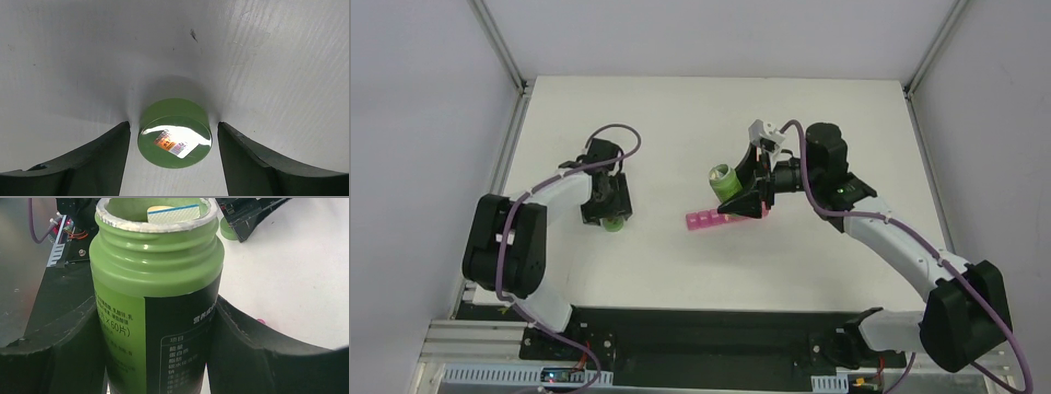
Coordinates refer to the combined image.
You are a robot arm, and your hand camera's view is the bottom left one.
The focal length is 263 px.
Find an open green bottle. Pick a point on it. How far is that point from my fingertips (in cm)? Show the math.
Where the fingertips would meet: at (157, 293), depth ~ 14.9 cm
Open green bottle: at (155, 287), depth ~ 8.1 cm
Ahead = object depth - fingertip depth = 8.1 - 14.9 = -6.8 cm
Right of the fingertips ~ 0.0 cm
Down from the fingertips ~ -1.0 cm
Total distance = sqrt(ahead**2 + right**2 + down**2) = sqrt((-6.8)**2 + 0.0**2 + (-1.0)**2) = 6.9 cm
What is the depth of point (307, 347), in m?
0.070
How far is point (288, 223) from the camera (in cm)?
44.7
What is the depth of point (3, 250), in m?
0.586
